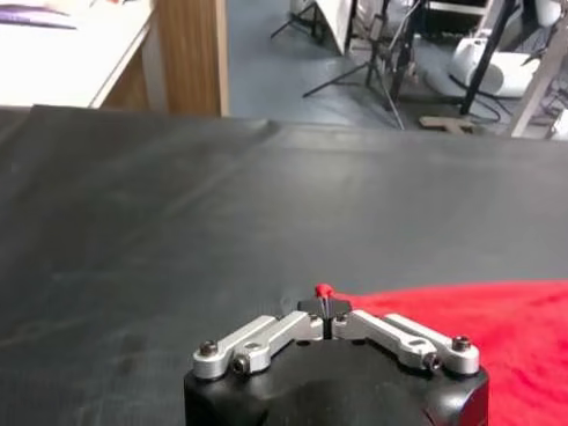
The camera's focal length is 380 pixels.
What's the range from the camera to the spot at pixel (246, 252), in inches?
10.6 in.
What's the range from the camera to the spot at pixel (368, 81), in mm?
2170 mm.
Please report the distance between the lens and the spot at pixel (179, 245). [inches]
10.5 in.
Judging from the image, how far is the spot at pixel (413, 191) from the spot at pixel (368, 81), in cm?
201.1 cm.
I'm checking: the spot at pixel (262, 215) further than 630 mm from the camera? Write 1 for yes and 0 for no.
0
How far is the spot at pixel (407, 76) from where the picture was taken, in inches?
102.7 in.
